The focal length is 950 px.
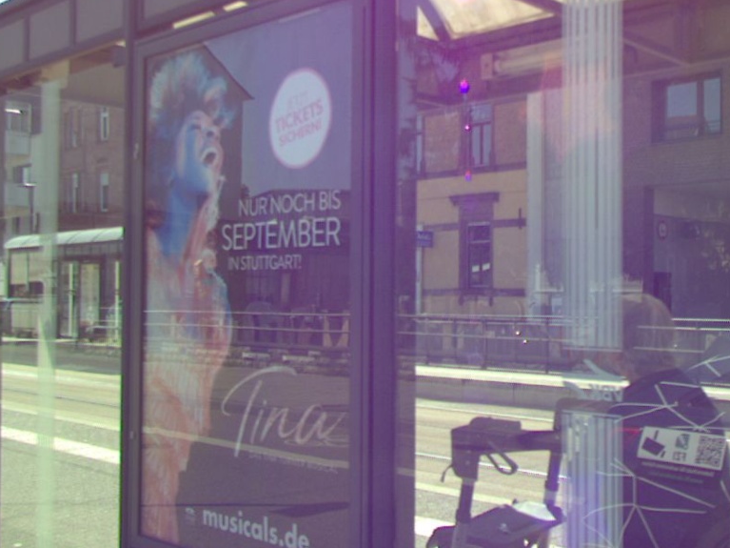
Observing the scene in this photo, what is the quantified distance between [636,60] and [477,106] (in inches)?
18.1

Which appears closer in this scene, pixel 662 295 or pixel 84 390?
pixel 662 295

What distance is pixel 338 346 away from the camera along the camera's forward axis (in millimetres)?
19983

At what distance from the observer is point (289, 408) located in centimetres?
1392

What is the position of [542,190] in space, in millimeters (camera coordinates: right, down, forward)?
(441, -201, 2298)

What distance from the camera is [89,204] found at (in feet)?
162

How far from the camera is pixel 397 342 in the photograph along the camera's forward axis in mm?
18650

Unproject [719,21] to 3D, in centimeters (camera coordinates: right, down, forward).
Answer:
(146, -101, 378)

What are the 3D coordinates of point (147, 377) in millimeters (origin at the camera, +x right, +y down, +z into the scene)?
(-4388, 2057, 20114)

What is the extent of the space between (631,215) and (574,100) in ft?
0.99

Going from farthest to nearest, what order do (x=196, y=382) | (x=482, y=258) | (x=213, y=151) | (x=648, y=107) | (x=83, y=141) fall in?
(x=83, y=141), (x=196, y=382), (x=213, y=151), (x=482, y=258), (x=648, y=107)

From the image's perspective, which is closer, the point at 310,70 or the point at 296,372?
the point at 310,70

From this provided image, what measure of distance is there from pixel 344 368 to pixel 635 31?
14.9 meters

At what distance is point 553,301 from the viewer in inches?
97.1

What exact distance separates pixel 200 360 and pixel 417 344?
459cm

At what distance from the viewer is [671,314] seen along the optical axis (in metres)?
2.50

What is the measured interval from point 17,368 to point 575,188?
900 inches

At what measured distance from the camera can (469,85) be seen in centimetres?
244

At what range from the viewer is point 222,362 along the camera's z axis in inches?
753

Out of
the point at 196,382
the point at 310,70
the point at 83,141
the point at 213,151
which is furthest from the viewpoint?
the point at 83,141

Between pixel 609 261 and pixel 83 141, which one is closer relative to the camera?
pixel 609 261

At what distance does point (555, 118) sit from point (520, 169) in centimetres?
20

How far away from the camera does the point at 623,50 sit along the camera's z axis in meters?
2.12
